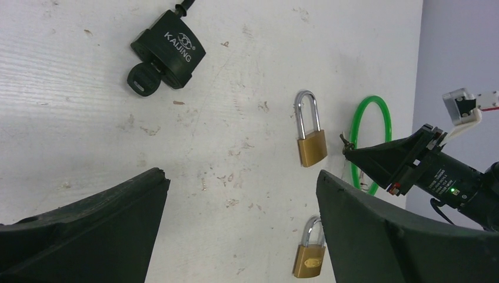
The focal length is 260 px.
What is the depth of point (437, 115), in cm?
72.5
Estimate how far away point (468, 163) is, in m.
0.673
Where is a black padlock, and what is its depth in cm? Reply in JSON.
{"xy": [167, 46], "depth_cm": 22.6}
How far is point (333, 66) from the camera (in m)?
0.446
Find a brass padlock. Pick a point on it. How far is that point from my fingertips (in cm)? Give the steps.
Where the fingertips would meet: at (239, 173), depth ≈ 14.9 cm
Brass padlock: at (312, 147), depth ≈ 40.1 cm
Ahead = object depth - fingertip depth = 40.1 - 14.9 = 25.2 cm
Right of the fingertips ≈ 10.7 cm
Down from the fingertips ≈ -1.2 cm
Straight-line distance = √(ahead² + right² + down²) = √(25.2² + 10.7² + (-1.2)²) = 27.4 cm
